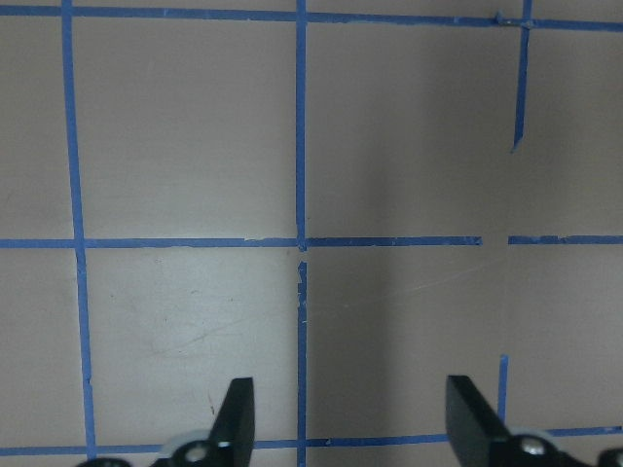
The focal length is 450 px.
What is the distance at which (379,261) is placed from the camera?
1.673ft

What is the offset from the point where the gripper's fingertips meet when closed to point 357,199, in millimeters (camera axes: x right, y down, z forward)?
(36, -97, 340)

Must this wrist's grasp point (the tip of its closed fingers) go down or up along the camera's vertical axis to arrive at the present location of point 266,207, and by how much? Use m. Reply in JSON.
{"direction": "up", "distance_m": 0.088}

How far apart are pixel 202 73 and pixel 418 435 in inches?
18.88

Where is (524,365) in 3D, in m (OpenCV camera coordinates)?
(0.250, 0.155, 0.537)

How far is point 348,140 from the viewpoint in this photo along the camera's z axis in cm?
49.1

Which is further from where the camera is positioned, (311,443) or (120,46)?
(311,443)

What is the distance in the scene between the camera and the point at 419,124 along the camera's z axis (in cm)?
49.3

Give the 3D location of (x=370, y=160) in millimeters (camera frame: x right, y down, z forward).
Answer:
(62, -83, 495)

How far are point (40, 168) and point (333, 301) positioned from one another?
345 millimetres

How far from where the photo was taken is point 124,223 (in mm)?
488

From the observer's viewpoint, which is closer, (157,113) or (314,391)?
(157,113)

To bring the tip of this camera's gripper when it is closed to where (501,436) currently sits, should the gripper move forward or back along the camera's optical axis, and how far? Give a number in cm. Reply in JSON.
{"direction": "back", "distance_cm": 4.6}

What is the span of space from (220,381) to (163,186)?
0.752 ft

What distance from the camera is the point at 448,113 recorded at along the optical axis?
0.494 m

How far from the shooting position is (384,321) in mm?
519

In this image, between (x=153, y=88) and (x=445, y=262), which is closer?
(x=153, y=88)

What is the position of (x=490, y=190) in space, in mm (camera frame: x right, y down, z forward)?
(198, -51, 508)

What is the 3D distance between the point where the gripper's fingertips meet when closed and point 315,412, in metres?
0.397

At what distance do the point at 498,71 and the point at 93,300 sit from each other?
0.509m

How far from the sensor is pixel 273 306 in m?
0.509

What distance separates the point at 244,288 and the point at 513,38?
402 mm

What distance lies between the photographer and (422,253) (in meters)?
0.512

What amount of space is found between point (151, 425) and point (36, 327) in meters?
0.168

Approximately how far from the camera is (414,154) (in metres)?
0.497
